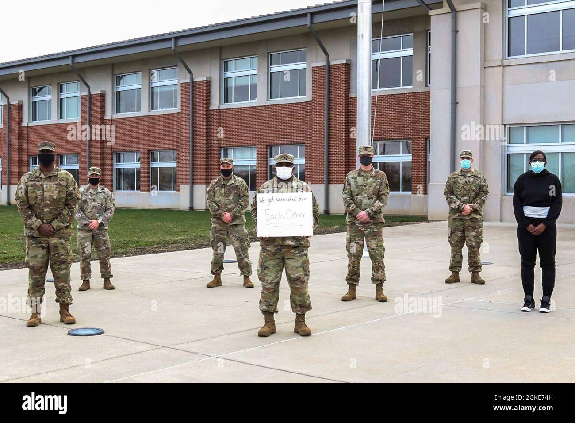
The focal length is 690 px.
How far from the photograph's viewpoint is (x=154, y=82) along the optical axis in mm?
36875

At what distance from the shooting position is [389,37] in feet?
93.4

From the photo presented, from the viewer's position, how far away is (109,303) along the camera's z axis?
965cm

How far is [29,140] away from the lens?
1689 inches

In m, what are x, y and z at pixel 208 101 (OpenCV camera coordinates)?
(-3.92, -5.51, 34.47)

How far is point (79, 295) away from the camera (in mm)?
10375

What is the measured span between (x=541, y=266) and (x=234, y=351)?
4322mm

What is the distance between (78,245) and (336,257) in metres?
5.85

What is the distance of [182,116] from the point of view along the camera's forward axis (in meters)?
35.3

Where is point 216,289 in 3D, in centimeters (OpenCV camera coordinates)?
(-114, 123, 1098)

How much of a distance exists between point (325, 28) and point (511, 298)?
2225 cm

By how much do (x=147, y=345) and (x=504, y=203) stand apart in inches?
770

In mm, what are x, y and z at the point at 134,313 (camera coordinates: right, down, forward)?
(-1973, 1313, 8891)

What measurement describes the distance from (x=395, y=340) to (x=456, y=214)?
187 inches

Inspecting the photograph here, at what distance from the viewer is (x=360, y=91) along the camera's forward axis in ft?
47.9

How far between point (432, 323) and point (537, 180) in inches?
94.0

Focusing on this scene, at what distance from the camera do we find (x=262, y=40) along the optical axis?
32.2 m

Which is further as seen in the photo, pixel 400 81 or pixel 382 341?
pixel 400 81

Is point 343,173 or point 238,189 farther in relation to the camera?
point 343,173

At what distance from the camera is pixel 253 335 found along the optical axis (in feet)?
24.8

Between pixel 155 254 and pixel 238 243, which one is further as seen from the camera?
pixel 155 254
